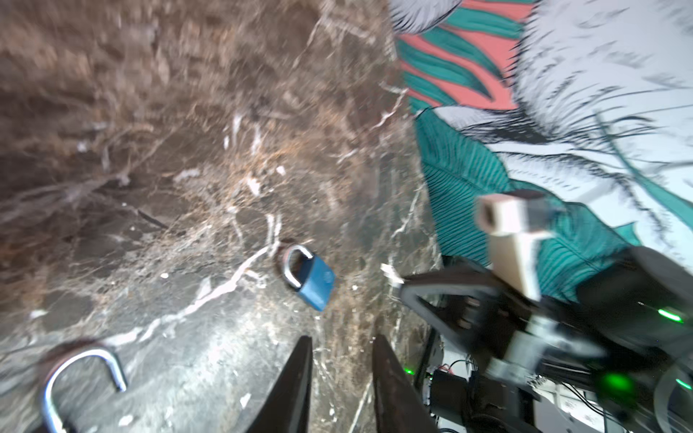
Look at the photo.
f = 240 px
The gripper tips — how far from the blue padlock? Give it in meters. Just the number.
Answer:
0.123
